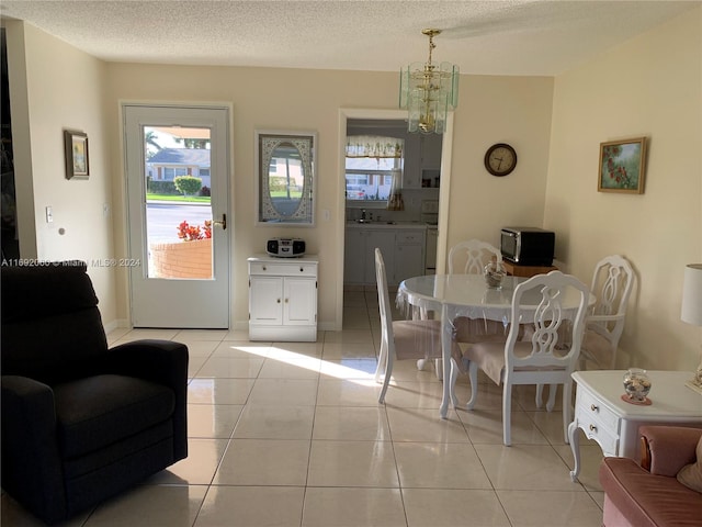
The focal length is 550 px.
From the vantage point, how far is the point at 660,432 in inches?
80.3

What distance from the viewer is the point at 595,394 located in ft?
7.84

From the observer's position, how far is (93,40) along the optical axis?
3.92m

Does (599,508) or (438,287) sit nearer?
(599,508)

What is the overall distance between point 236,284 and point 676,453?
3.84 metres

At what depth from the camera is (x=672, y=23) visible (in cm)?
316

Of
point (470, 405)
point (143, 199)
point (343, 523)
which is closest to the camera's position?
point (343, 523)

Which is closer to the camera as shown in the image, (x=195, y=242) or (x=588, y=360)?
(x=588, y=360)

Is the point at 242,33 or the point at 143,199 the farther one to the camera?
the point at 143,199

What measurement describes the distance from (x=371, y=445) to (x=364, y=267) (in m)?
4.08

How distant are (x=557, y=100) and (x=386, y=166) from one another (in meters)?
2.81

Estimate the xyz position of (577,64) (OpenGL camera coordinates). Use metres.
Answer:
(1.80, 1.58, -4.36)

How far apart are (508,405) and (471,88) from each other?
2.94 meters

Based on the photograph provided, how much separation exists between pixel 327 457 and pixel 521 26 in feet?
9.04

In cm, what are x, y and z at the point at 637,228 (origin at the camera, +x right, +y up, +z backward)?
(182, 22, -348)

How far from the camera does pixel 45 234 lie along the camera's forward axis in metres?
3.76

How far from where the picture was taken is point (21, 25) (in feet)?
11.5

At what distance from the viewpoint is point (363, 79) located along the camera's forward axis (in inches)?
189

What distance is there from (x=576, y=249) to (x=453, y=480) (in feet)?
8.09

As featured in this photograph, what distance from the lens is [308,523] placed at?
2314mm

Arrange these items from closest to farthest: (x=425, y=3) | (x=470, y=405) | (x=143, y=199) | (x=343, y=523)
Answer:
(x=343, y=523) → (x=425, y=3) → (x=470, y=405) → (x=143, y=199)

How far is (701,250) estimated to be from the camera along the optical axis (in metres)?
2.88

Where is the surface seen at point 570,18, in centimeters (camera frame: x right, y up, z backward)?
(127, 142, -316)
